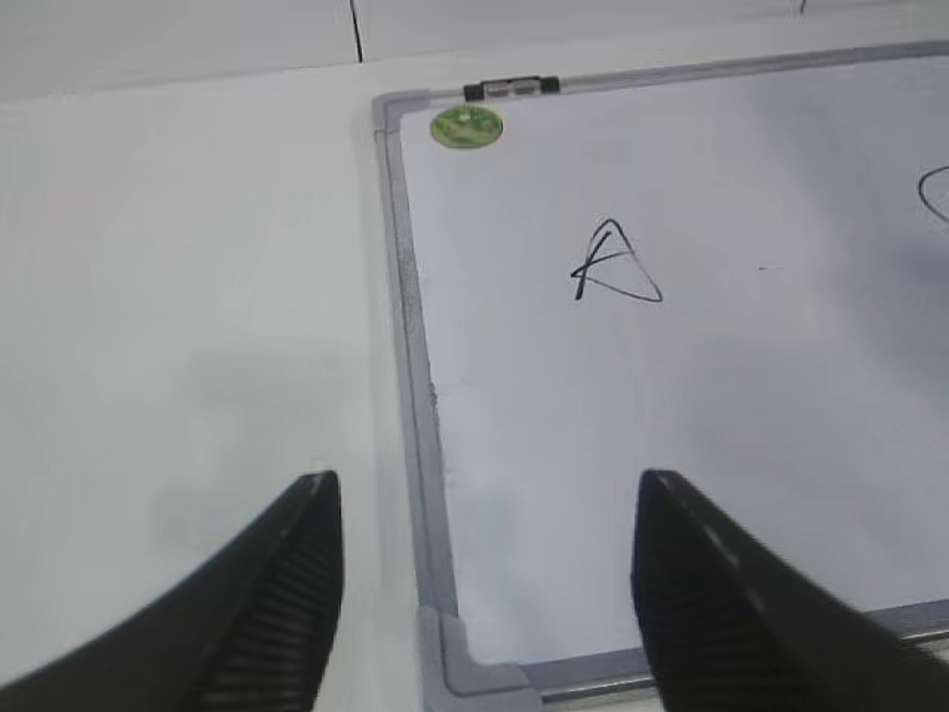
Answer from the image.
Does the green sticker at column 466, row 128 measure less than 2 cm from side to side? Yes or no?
no
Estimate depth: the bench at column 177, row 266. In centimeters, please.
38.9 cm
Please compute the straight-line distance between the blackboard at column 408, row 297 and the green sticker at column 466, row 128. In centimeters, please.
13.1 cm
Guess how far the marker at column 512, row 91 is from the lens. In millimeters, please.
460 mm
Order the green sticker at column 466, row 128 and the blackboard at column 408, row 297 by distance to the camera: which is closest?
the blackboard
